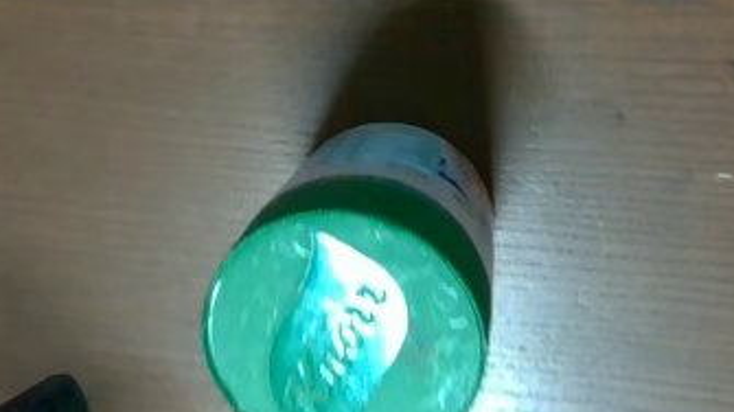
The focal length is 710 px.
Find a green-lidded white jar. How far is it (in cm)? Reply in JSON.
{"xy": [347, 310], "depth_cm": 15.9}
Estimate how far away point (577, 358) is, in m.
0.248
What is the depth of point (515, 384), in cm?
25.3
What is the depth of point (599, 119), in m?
0.226
